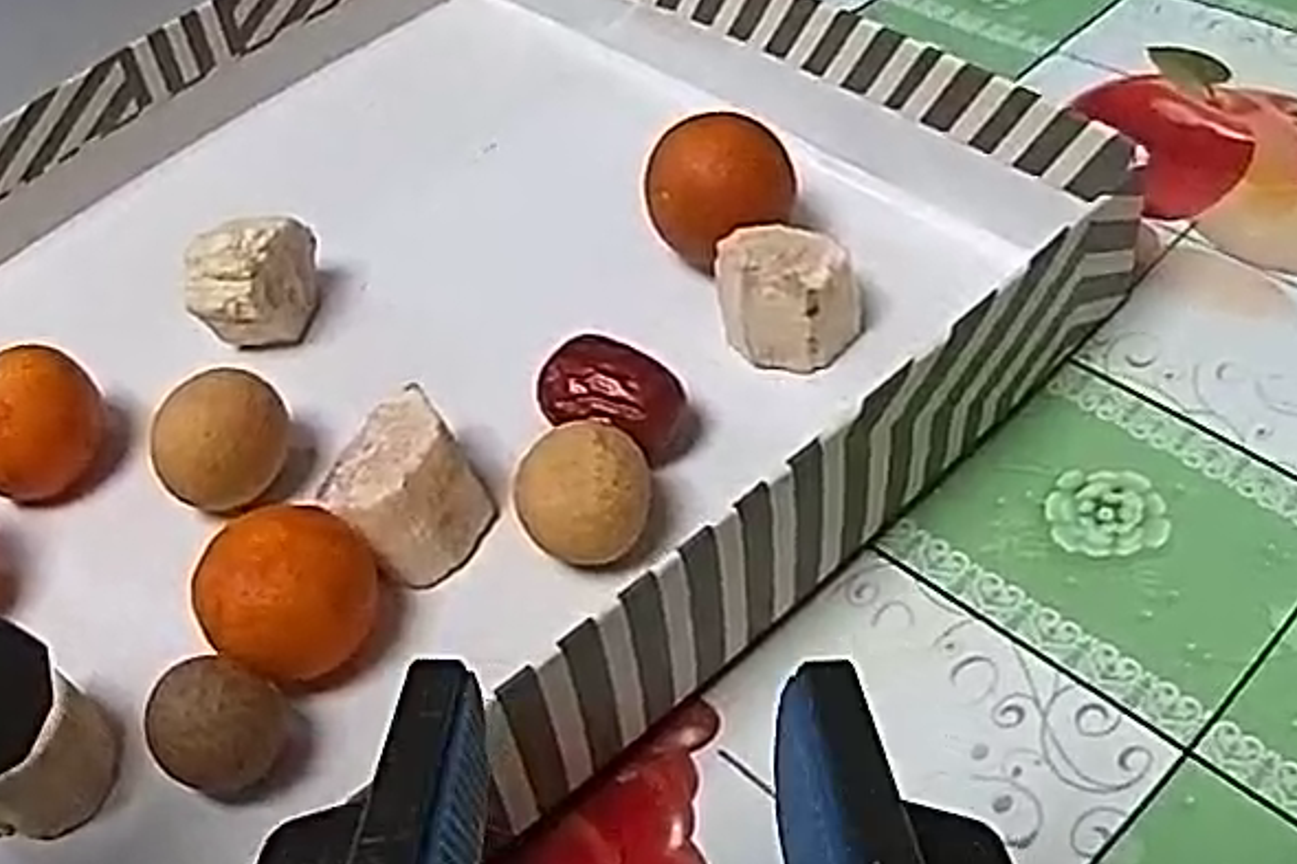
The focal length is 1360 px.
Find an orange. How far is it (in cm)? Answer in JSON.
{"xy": [284, 583], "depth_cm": 21.2}
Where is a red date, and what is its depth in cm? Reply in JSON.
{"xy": [590, 374], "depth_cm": 24.5}
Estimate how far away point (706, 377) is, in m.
0.26
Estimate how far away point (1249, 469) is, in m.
0.23
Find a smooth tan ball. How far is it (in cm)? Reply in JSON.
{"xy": [223, 434], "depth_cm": 24.5}
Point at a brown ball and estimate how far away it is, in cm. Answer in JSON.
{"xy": [212, 722], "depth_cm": 20.1}
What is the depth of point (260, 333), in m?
0.28
